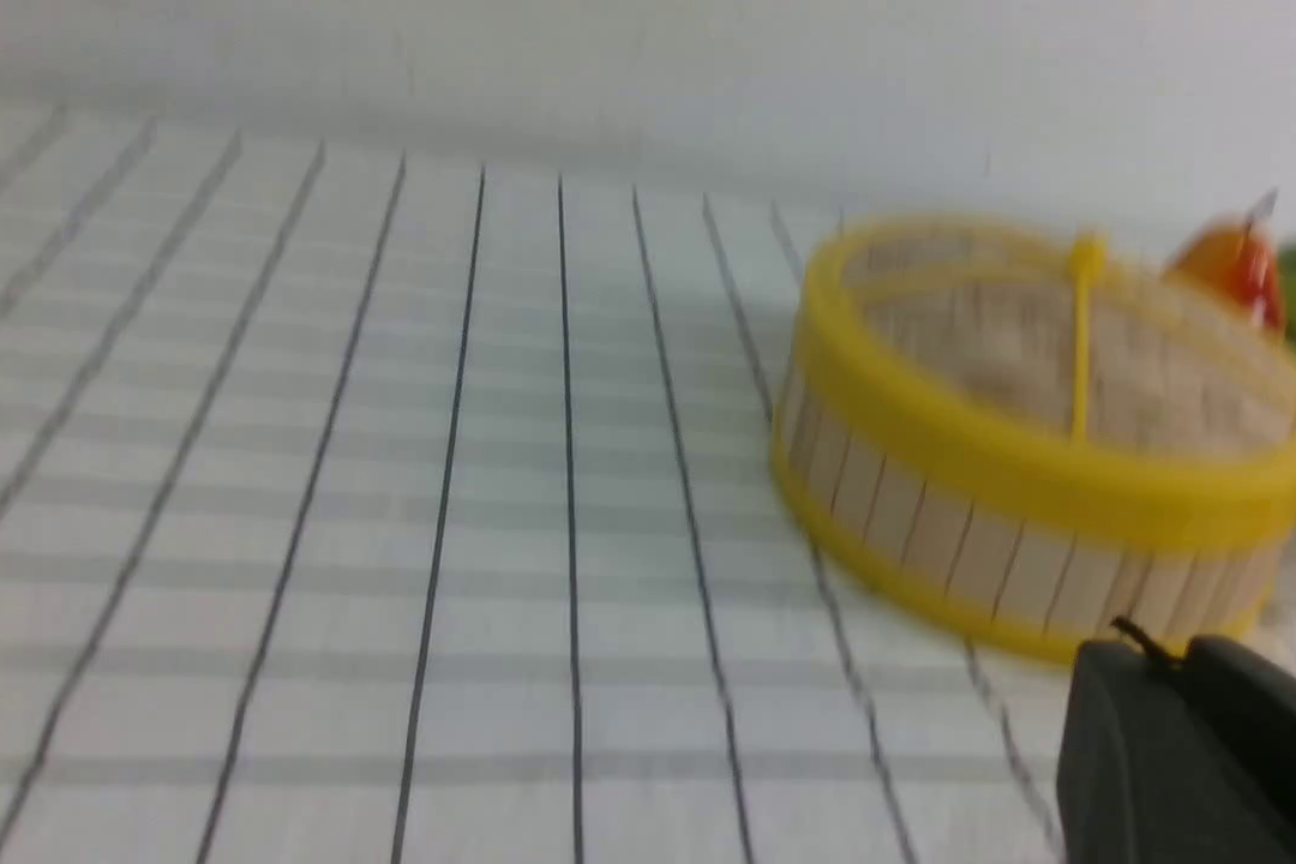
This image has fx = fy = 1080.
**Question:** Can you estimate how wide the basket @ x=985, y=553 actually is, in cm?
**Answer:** 20.3cm

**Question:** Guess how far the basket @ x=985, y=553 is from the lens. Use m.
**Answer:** 0.393m

